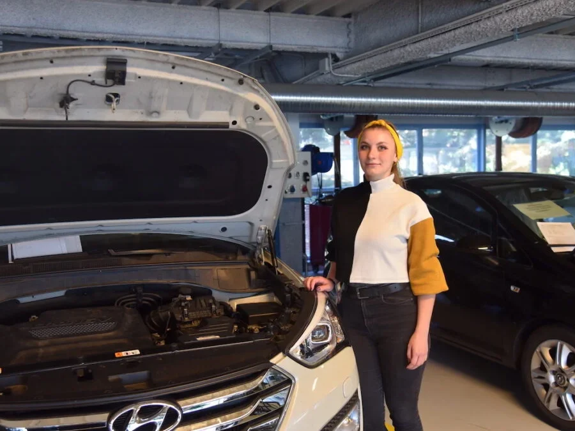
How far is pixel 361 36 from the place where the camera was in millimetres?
5086

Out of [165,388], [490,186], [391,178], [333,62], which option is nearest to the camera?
[165,388]

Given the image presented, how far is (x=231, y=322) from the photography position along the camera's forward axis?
7.37 feet

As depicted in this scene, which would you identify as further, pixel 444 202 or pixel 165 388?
pixel 444 202

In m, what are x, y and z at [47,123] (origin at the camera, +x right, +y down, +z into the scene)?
(-0.97, -0.37, 2.17)

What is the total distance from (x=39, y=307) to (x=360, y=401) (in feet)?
4.77

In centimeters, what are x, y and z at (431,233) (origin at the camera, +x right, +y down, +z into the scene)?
(51, 6, 195)

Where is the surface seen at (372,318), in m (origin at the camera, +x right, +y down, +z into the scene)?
(0.32, 0.39, 2.05)

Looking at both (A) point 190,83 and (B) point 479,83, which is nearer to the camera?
(A) point 190,83

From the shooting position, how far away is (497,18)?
3.80m

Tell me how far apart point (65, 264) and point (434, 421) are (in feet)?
7.24

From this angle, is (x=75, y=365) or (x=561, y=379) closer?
(x=75, y=365)

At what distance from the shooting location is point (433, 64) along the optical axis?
5.76m

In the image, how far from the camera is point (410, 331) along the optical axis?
201 cm

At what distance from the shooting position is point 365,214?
206cm

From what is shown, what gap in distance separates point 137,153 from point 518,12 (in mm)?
2719

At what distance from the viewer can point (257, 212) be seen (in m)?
2.79

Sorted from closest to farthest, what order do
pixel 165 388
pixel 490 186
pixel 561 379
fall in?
pixel 165 388 → pixel 561 379 → pixel 490 186

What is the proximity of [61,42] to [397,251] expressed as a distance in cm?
404

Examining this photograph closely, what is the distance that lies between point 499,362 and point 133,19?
12.0 ft

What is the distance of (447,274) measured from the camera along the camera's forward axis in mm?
3692

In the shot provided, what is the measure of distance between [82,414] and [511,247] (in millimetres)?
2655

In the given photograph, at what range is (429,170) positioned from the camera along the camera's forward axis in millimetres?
13217
